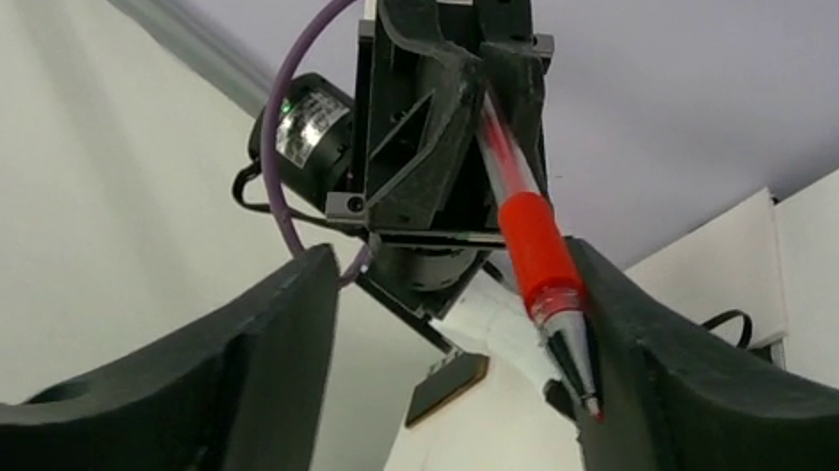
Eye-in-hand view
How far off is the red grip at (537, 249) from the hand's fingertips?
0.030 metres
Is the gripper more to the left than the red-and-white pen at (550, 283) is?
Yep
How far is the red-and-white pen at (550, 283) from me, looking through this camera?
0.117 metres
